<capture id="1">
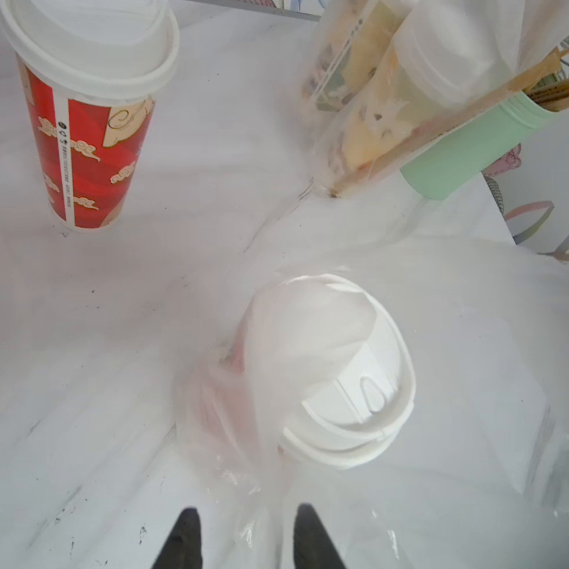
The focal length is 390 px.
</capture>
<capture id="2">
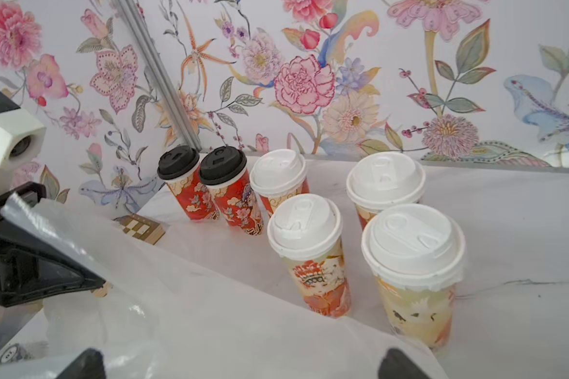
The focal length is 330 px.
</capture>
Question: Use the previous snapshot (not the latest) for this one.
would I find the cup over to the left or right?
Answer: left

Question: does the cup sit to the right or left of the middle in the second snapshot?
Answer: right

